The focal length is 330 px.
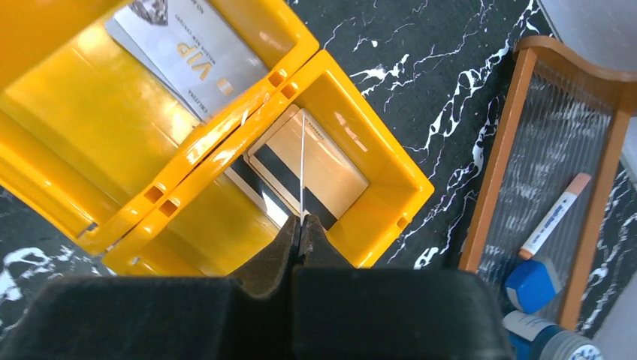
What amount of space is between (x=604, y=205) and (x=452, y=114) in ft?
0.74

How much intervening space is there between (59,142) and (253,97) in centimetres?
13.7

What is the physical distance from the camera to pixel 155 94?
225 millimetres

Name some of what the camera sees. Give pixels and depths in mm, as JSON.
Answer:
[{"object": "silver card", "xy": [188, 52], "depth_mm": 220}, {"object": "thin card", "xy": [302, 165], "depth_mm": 250}, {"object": "striped card", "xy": [323, 169], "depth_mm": 261}, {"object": "marker pen", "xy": [556, 214], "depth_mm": 343}, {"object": "wooden rack", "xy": [499, 150], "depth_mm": 312}]

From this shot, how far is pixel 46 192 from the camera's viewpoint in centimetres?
17.3

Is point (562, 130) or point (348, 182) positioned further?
point (562, 130)

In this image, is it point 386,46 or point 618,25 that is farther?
point 618,25

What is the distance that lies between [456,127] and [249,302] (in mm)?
323

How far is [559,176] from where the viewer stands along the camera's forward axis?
0.37 m

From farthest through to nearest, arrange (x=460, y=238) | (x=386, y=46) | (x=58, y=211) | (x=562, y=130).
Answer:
1. (x=562, y=130)
2. (x=460, y=238)
3. (x=386, y=46)
4. (x=58, y=211)

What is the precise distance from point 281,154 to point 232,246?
8.0cm

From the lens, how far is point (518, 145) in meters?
0.34

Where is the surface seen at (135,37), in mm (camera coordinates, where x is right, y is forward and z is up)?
(-119, 209, 95)

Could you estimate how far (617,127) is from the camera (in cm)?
37.8

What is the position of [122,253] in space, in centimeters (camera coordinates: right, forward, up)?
(-10.9, 17.9, -3.9)

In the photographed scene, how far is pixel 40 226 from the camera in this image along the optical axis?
210mm

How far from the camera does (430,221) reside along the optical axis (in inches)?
12.54

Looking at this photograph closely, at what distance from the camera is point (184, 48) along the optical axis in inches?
8.64
